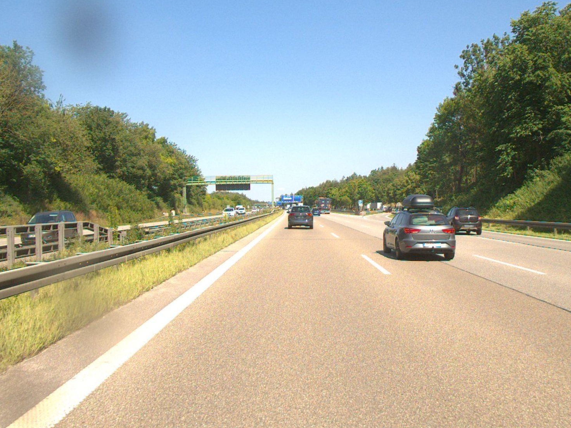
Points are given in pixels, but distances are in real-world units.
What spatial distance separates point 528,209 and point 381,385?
46.0 meters

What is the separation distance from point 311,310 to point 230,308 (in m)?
1.20

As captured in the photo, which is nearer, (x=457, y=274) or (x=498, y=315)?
(x=498, y=315)

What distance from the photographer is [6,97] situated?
5706 centimetres

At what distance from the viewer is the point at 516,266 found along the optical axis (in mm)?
15770

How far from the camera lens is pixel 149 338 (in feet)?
23.7

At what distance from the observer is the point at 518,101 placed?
56847mm

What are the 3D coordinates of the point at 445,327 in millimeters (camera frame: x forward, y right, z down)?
(7881, 2023, 1375)

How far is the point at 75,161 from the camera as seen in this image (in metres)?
76.5

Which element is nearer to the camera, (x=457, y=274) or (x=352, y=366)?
(x=352, y=366)

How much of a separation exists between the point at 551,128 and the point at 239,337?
53824mm

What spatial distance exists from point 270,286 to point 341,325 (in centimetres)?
390

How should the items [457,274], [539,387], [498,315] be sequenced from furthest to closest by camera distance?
[457,274], [498,315], [539,387]

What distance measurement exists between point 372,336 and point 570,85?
6050cm

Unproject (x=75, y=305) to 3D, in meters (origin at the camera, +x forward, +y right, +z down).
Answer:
(8.24, -2.71, 1.13)

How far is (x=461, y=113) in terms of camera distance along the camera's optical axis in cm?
7568

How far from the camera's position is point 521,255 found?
19.7 meters

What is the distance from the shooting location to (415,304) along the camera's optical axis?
9787 mm

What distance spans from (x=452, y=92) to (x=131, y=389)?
232 feet

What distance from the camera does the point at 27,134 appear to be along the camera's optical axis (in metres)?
66.1

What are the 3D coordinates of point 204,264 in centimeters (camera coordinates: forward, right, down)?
(1614, -206, 124)

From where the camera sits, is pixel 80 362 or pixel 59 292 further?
pixel 59 292

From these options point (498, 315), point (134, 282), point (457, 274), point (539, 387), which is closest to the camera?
point (539, 387)
